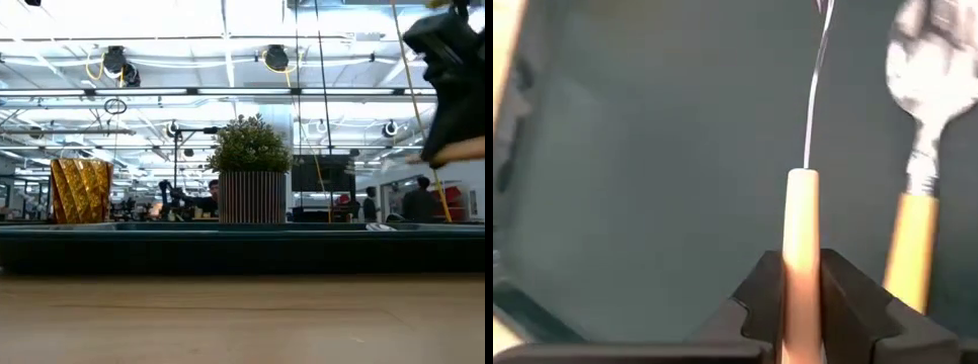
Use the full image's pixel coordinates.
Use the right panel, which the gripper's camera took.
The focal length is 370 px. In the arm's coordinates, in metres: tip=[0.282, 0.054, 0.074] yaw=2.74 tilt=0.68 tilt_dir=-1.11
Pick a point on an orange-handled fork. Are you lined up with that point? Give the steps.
Orange-handled fork: pixel (804, 224)
Where the gripper would land, going straight down: (860, 250)
Offset right in the image ~ 0.008 m (measured parallel to the ground, though from here the point appears left of the landing spot)
Offset up in the image ~ 0.012 m
Image right, in the arm's axes = (cos(yaw), sin(yaw)) = (cos(2.74), sin(2.74)) = (-0.920, 0.391)
Image up, in the arm's axes = (-sin(yaw), cos(yaw)) = (-0.391, -0.920)
Move = offset right * image right + offset up * image up = 0.008 * (-0.920, 0.391) + 0.012 * (-0.391, -0.920) = (-0.012, -0.008) m
New position = tip + move = (0.282, 0.054) + (-0.012, -0.008) = (0.270, 0.046) m
Distance to move = sqrt((-0.012)**2 + (-0.008)**2) = 0.014 m
Lined up (within 0.02 m)? 0.014 < 0.02, so yes
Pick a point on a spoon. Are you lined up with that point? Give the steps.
Spoon: pixel (935, 62)
Where the gripper would land, going straight down: (860, 250)
Offset right in the image ~ 0.033 m
Offset up in the image ~ 0.081 m
Image right, in the arm's axes = (cos(yaw), sin(yaw)) = (cos(2.74), sin(2.74)) = (-0.920, 0.391)
Image up, in the arm's axes = (-sin(yaw), cos(yaw)) = (-0.391, -0.920)
Move = offset right * image right + offset up * image up = 0.033 * (-0.920, 0.391) + 0.081 * (-0.391, -0.920) = (-0.062, -0.062) m
New position = tip + move = (0.282, 0.054) + (-0.062, -0.062) = (0.220, -0.008) m
Distance to move = sqrt((-0.062)**2 + (-0.062)**2) = 0.088 m
Lined up (within 0.02 m)? 0.088 >= 0.02, so no
